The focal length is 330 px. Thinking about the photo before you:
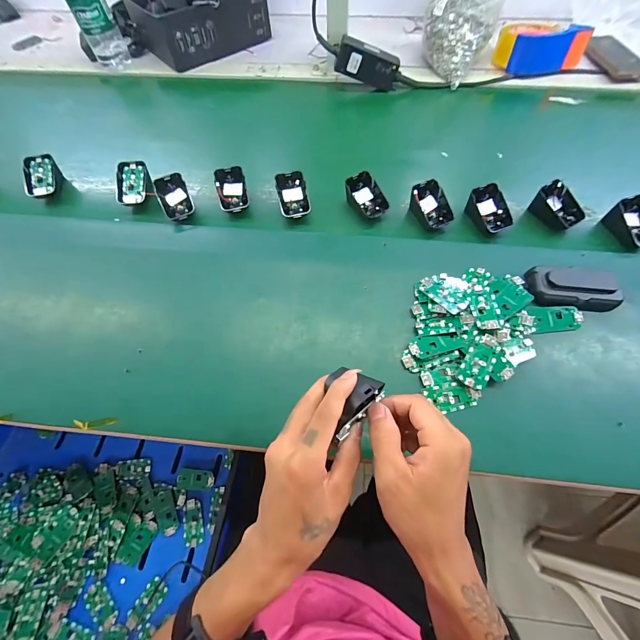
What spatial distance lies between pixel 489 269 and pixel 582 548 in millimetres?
811

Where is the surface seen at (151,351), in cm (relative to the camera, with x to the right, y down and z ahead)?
(-21.0, 3.9, 40.8)

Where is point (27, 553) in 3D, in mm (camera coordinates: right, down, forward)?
(-449, 358, 502)

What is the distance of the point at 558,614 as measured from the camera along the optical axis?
2.726ft

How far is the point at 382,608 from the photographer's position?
0.390 meters

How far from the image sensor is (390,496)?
236 mm

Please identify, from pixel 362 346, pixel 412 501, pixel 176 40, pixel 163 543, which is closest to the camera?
pixel 412 501

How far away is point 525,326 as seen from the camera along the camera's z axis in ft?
1.274

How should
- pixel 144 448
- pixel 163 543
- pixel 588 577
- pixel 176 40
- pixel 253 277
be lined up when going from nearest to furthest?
pixel 253 277 < pixel 163 543 < pixel 144 448 < pixel 176 40 < pixel 588 577

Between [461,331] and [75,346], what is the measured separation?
1.539 ft

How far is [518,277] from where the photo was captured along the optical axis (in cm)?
42.4

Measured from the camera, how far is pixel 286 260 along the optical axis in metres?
0.445

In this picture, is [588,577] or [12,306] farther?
[588,577]

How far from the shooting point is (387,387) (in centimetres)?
37.6

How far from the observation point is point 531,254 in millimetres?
452

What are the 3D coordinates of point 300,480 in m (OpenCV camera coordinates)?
(-0.014, 0.112, 0.229)

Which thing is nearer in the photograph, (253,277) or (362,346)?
(362,346)

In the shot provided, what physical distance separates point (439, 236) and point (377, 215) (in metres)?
0.099

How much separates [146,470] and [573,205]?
787mm

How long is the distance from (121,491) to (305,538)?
1.504ft

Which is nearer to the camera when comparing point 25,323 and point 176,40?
point 25,323

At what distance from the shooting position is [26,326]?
16.27 inches

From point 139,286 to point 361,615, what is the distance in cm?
49.6
